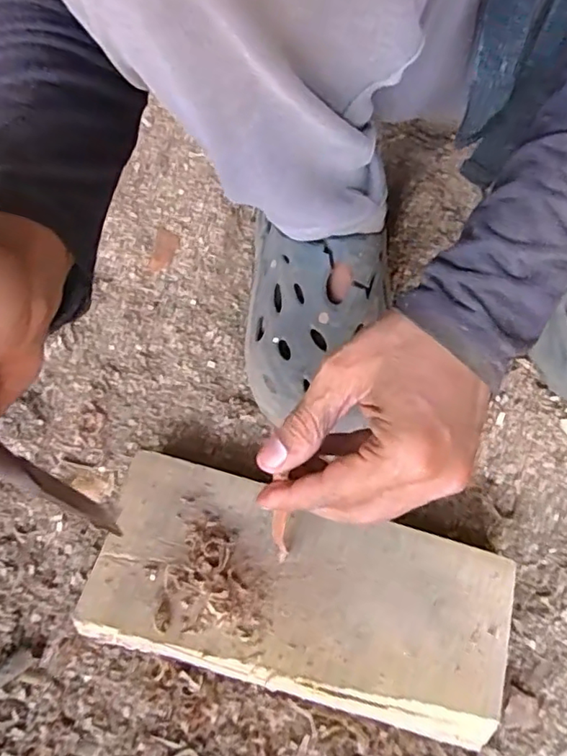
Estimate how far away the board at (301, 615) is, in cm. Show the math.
Opposite edges: (103, 541), (507, 658)
Real size: about 26.9 cm
Apparent size = sqrt((507 - 103)^2 + (658 - 541)^2) = 421 px
Focal length: about 570 px
Depth = focal length * real size / apparent size = 570 * 26.9 / 421 = 36.4 cm
